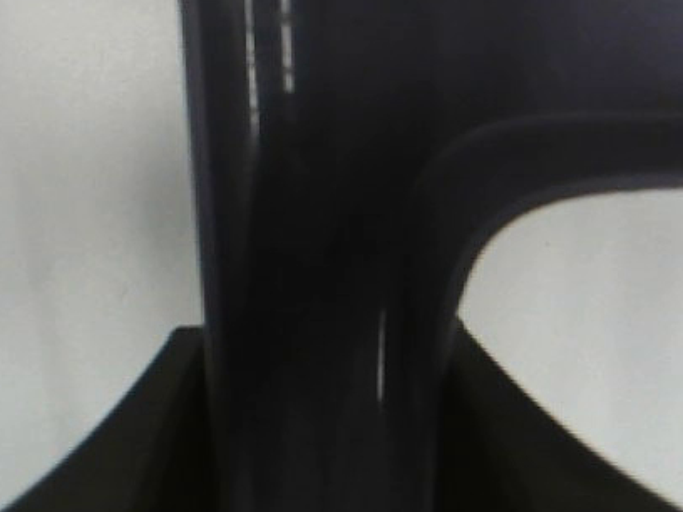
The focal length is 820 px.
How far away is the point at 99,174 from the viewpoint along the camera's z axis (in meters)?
0.164

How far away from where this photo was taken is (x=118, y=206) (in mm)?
167

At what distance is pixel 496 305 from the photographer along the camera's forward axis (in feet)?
0.608

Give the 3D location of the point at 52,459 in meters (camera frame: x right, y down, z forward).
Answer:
(-0.064, 0.045, 0.187)

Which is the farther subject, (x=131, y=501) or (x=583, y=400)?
(x=583, y=400)

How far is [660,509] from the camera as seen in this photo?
0.076m

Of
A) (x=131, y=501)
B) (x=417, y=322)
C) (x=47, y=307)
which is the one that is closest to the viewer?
(x=131, y=501)

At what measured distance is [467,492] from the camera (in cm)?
9.8

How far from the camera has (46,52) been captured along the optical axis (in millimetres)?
154

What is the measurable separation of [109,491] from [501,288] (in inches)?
4.72

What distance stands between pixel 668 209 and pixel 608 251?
15mm

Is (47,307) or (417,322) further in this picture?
(47,307)

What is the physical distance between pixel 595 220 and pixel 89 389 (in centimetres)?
11.5

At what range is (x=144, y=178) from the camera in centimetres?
16.5

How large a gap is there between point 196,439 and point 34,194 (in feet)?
0.266

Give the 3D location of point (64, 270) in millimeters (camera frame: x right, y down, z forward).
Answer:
(-57, 3, 171)

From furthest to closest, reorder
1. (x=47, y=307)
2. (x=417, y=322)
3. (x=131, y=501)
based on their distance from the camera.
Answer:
(x=47, y=307) > (x=417, y=322) > (x=131, y=501)

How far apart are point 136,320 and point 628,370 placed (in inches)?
4.36

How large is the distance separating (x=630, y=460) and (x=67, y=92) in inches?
6.00

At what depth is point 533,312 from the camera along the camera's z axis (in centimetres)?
18.7

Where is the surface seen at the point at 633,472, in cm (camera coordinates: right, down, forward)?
(6.9, 5.0, 20.7)

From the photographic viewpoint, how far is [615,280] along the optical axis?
0.186 m
